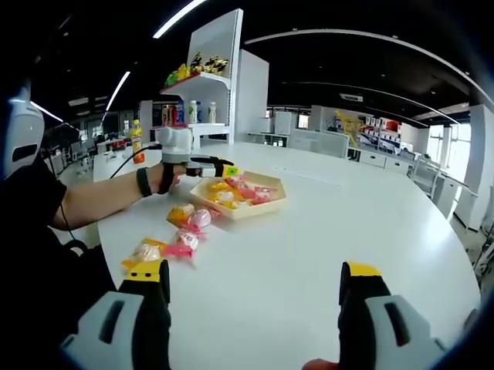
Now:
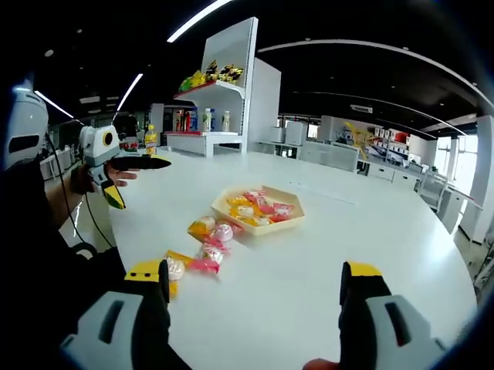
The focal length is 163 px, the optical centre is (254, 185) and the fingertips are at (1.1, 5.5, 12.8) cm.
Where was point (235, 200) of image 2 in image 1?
[215, 186]
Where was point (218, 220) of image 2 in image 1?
[196, 206]
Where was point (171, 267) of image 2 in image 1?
[146, 254]
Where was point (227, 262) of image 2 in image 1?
[203, 246]
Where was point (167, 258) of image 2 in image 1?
[143, 245]
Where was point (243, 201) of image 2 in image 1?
[223, 186]
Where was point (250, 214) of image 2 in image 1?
[230, 199]
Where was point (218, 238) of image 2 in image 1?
[195, 223]
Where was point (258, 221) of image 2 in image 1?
[237, 205]
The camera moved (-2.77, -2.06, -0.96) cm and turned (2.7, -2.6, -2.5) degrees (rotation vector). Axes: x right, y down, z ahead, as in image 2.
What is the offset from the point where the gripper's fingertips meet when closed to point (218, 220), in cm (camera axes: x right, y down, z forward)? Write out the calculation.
Same point in image 1: (196, 206)
Lens distortion: small
Corrected for the turn = (196, 206) rotated by (-2.7, 2.6, 2.5) degrees = (203, 211)
Shift in x = 203 - 218 = -15 px
Pixels from centre = 203 - 254 = -51 px
Depth = (focal length * move right - pixels from centre * move ahead) / shift = (163 * (-2.77) - (-51) * (-0.96)) / (-15) = (-451.51 - 48.96) / (-15) = -500.47 / (-15) = 33.4 cm
Right of the camera ~ -7.7 cm
Down from the camera ~ 7.5 cm
From the fingertips = (right, down, depth) - fingertips = (-7.7, 7.5, 33.4) - (1.1, 5.5, 12.8) = (-8.8, 2.0, 20.6) cm
Between the fingers? no
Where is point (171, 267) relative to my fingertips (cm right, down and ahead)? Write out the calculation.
Same point in image 1: (146, 254)
Lens distortion: too large to triangulate
Depth by eye ~ 17.9 cm
Right of the camera ~ -11.2 cm
Down from the camera ~ 11.2 cm
From the fingertips = (right, down, depth) - fingertips = (-11.2, 11.2, 17.9) - (1.1, 5.5, 12.8) = (-12.3, 5.7, 5.1) cm
Between the fingers? no
